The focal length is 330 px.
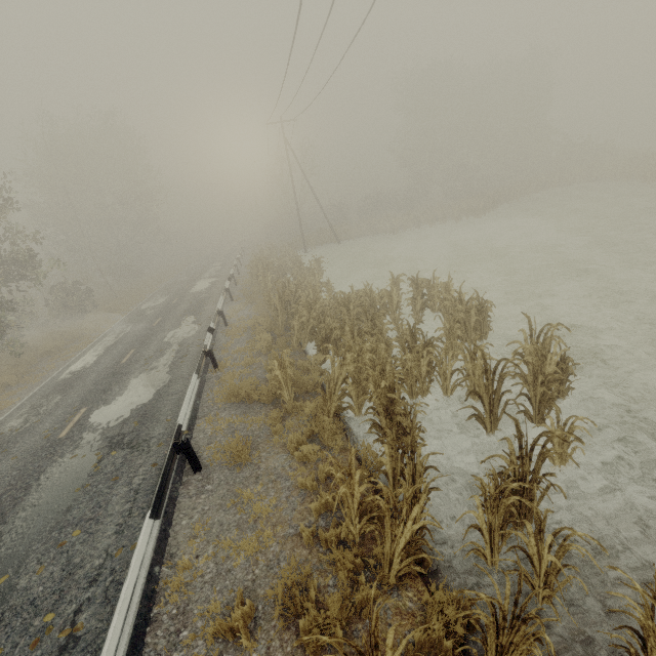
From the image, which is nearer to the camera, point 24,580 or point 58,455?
point 24,580

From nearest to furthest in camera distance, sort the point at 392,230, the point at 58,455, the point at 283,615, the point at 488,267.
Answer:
the point at 283,615
the point at 58,455
the point at 488,267
the point at 392,230

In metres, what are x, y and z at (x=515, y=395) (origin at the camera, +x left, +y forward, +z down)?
(-4.45, 7.80, 1.60)

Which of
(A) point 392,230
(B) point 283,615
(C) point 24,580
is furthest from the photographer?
(A) point 392,230

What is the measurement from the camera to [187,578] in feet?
16.5

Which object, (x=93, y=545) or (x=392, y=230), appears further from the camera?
(x=392, y=230)

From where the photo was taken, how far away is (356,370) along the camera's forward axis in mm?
8133

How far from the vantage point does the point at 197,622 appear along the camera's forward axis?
4.45m

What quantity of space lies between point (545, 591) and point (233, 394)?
304 inches

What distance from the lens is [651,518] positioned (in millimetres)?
4723

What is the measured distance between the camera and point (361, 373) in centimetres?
832

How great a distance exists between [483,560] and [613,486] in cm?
256

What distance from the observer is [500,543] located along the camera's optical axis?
4816mm

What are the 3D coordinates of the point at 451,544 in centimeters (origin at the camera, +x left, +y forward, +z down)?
(-186, 495, 327)

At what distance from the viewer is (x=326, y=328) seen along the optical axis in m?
10.9

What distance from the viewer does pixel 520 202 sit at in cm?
3403

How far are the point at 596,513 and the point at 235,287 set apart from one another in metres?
23.6

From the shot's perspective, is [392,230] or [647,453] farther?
[392,230]

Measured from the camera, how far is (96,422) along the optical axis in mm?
9648

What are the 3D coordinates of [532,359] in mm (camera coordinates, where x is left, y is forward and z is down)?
(-3996, 6410, 611)
